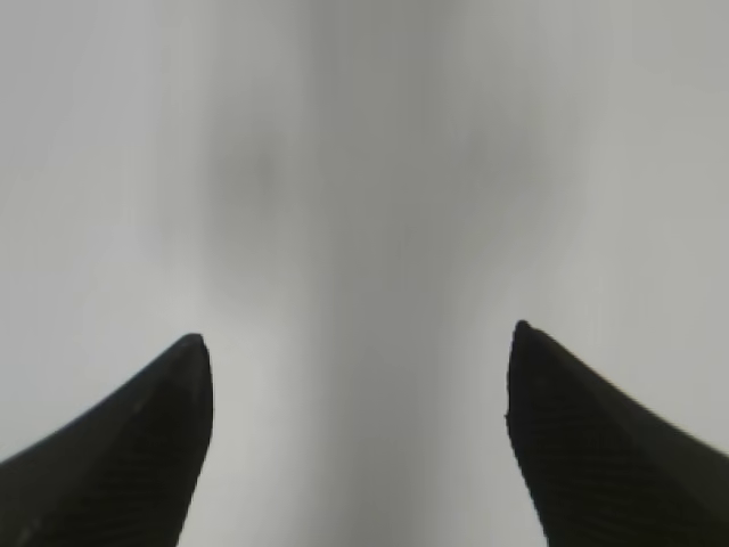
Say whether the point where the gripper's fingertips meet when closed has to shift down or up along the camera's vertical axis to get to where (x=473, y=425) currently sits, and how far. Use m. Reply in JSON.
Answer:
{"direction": "down", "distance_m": 0.031}

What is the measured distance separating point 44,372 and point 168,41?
0.106 meters

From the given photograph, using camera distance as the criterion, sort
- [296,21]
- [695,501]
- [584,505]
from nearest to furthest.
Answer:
1. [695,501]
2. [584,505]
3. [296,21]

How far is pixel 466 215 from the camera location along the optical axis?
17.8 centimetres

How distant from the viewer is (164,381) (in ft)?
0.312

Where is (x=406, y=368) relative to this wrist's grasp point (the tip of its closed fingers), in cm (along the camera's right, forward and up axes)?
(1.4, 6.0, -1.2)

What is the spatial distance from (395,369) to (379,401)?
12 millimetres

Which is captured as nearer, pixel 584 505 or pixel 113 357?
pixel 584 505

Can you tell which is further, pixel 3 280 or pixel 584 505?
pixel 3 280

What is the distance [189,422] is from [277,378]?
7.4 centimetres

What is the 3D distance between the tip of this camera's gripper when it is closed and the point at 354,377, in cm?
6.1

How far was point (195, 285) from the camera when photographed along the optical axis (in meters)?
0.172

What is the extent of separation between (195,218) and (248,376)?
5.2 cm

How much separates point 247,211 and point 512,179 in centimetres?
8.4

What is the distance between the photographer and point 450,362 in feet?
0.598

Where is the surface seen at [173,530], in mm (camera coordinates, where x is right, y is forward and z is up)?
(-34, 99, -49)

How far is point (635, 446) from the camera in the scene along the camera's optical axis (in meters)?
0.078

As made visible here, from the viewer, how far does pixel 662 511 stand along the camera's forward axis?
6.7cm

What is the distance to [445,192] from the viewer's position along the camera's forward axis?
0.578 feet

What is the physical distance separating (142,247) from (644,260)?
0.522 feet

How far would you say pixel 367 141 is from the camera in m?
0.172

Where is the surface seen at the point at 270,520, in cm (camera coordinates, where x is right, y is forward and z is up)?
(-3.1, 18.3, -8.7)

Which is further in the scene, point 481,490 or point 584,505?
point 481,490

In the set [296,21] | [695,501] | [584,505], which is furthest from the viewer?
[296,21]

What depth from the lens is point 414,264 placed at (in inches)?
6.99

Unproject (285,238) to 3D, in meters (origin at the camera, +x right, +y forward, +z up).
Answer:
(-0.025, 0.173, 0.005)

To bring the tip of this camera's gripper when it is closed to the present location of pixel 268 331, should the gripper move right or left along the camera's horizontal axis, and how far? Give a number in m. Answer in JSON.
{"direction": "left", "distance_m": 0.030}
